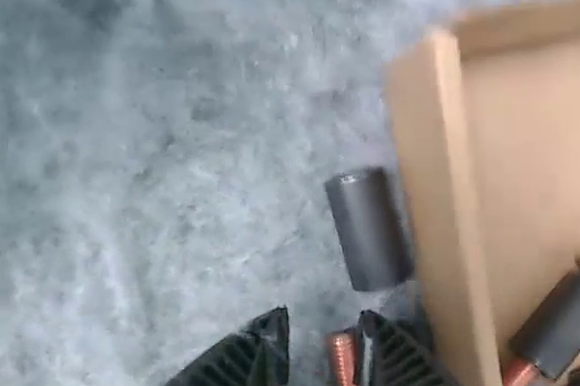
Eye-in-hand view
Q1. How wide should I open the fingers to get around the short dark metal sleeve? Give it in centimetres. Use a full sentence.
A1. The width across the short dark metal sleeve works out to 2.1 cm.

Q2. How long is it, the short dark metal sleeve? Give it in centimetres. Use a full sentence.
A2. Lengthwise, the short dark metal sleeve comes in at around 3.8 cm.

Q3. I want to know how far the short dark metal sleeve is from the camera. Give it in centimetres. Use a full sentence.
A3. The short dark metal sleeve appears at a camera distance of 14.9 cm.

